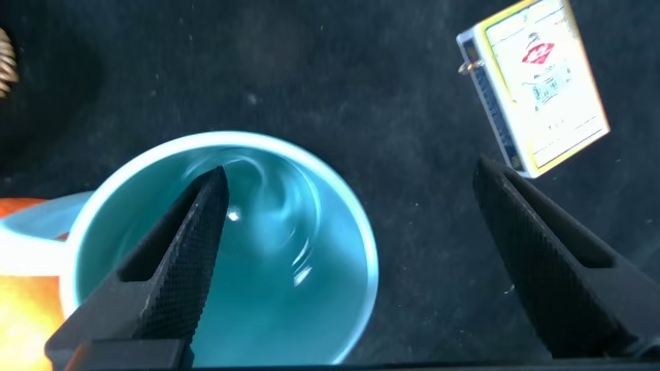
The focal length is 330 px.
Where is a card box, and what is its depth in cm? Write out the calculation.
Position in the image: (536, 88)
Edge pixels: (486, 110), (587, 59)
Size in the image = √((587 − 486)² + (110 − 59)²) = 113 px
Physical size ≈ 6.7 cm
Depth = focal length × physical size / size in the image = 330 × 6.7 / 113 = 19.6 cm
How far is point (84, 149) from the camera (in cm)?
16.0
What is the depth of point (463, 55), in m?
0.198
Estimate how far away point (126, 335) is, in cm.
6.4
